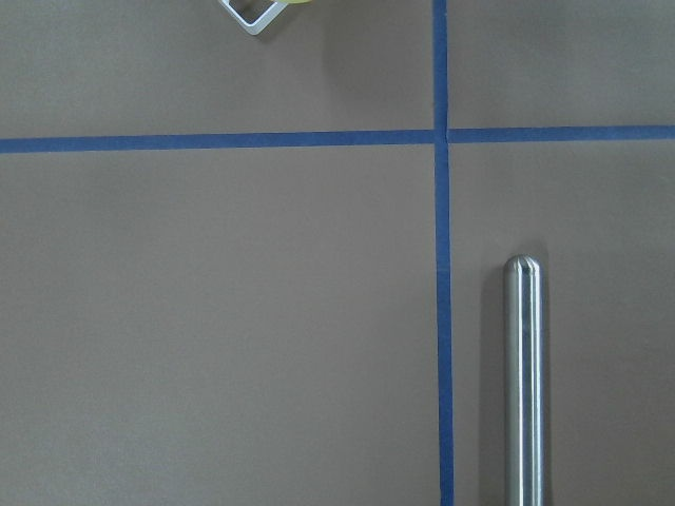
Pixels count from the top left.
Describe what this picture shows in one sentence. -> A grayish surface divided by crossing blue lines is seen from above, with a shiny round-ended metal rod at the lower right and part of a white and yellow object at the top edge.
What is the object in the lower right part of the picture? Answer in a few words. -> A shiny metal rod with a rounded end
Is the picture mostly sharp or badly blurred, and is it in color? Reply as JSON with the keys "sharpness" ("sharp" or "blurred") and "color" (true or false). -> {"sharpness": "sharp", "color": true}
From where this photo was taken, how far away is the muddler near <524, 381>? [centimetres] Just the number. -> 33.8
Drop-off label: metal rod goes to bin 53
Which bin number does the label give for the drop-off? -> The label gives bin 53.
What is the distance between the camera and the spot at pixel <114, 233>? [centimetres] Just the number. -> 34.2
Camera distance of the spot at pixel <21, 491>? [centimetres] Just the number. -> 34.7
